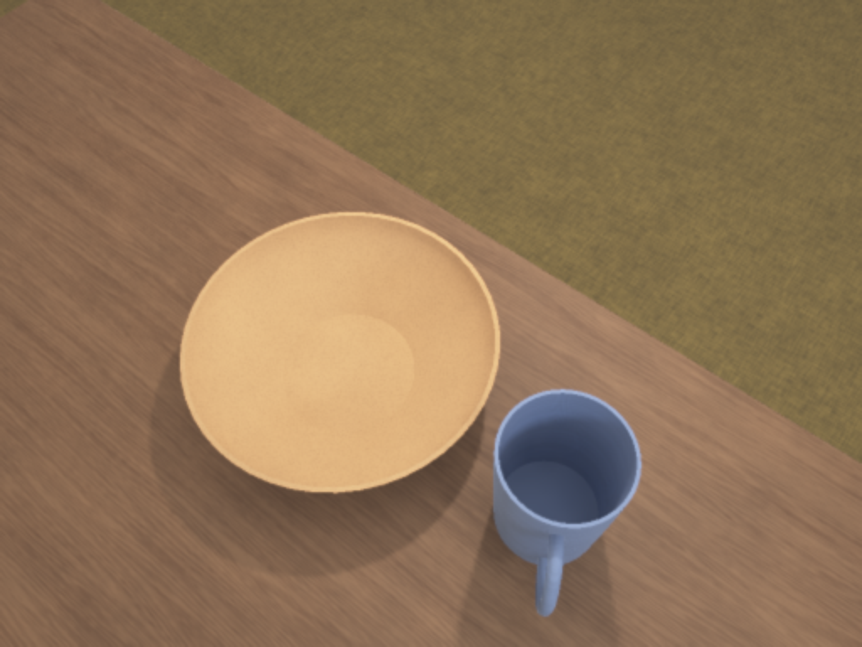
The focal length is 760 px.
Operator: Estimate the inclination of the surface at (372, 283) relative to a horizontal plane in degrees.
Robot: about 33 deg
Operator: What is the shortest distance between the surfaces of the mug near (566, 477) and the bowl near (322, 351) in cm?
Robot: about 3.1 centimeters
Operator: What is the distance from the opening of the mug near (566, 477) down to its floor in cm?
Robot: about 11.5 centimeters
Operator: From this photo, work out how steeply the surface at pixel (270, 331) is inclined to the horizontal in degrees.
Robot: about 32 deg
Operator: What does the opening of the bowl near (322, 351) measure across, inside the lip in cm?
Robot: about 24.5 centimeters
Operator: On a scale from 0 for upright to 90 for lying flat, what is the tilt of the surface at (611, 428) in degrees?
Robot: about 2 deg
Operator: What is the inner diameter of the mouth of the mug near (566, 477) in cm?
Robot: about 8.8 centimeters
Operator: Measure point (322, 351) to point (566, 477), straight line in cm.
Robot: about 23.3 centimeters
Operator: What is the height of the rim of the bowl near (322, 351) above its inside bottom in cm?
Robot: about 5.8 centimeters
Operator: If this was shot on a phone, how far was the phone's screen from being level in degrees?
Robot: about 31 deg
